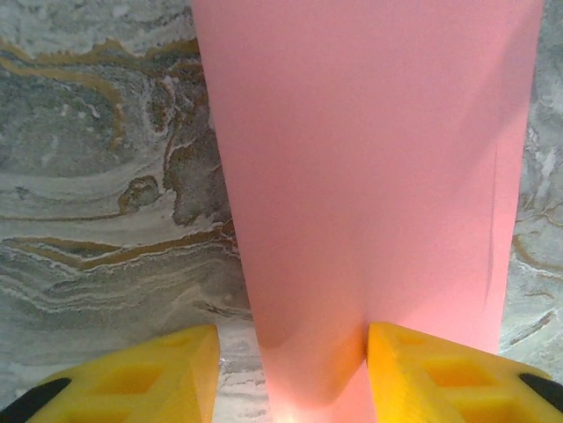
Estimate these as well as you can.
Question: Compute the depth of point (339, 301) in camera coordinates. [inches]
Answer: 4.0

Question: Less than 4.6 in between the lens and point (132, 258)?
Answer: yep

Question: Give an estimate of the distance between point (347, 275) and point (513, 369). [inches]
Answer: 1.8

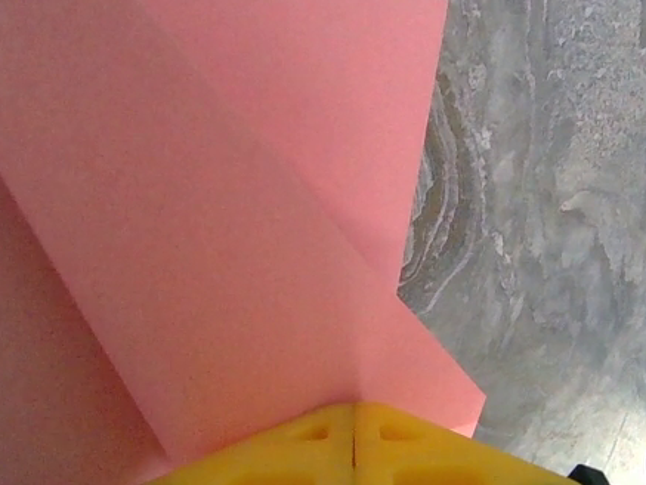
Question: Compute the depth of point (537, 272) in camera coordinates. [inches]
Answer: 6.8

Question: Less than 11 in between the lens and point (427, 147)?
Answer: yep

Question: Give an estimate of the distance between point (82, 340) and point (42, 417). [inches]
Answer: 0.4

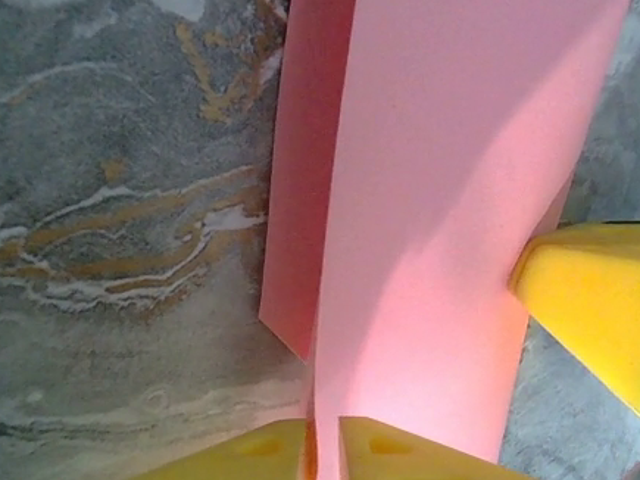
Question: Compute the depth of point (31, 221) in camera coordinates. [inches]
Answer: 2.4

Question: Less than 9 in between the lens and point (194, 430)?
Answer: yep

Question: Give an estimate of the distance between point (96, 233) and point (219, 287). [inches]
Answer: 0.8

